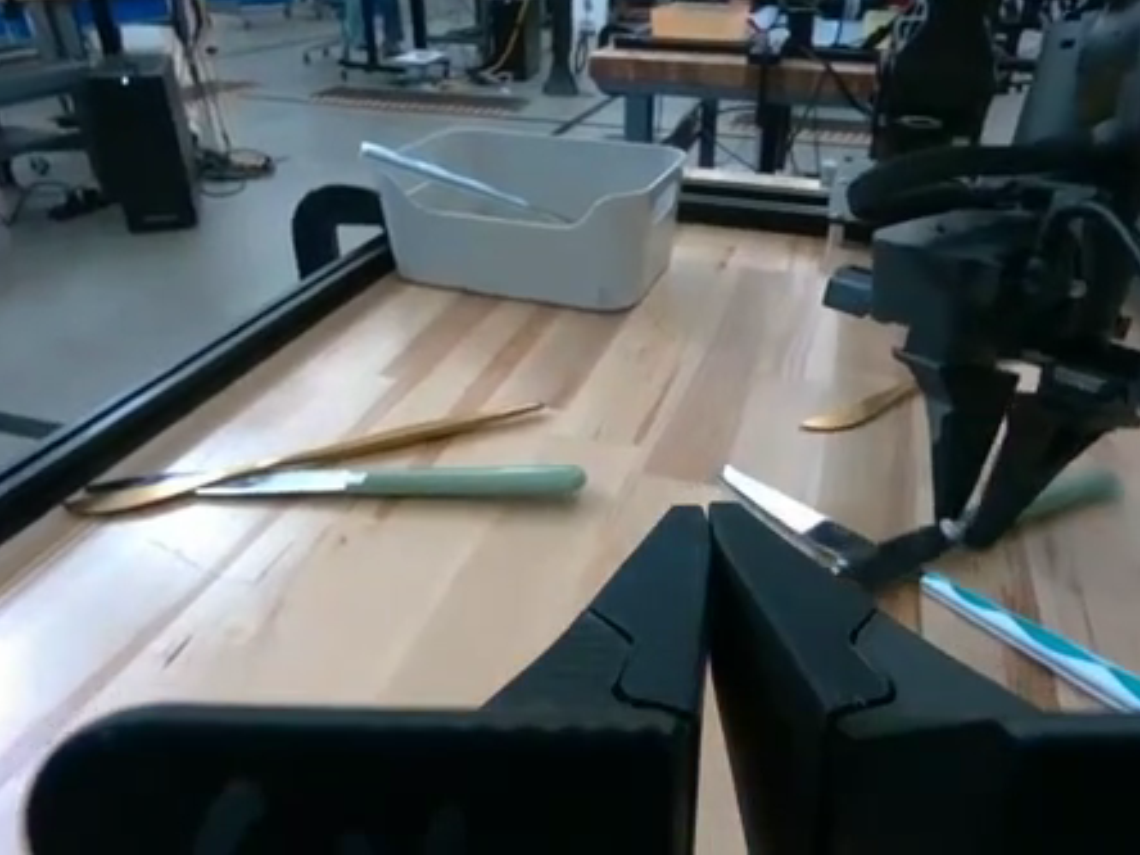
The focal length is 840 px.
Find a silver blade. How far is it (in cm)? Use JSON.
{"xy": [846, 545], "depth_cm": 34.9}
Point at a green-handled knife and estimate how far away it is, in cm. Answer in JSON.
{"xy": [543, 481], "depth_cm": 36.9}
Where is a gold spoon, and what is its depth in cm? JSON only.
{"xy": [137, 496], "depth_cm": 36.5}
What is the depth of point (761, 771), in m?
0.08
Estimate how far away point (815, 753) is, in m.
0.06
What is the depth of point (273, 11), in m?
5.50
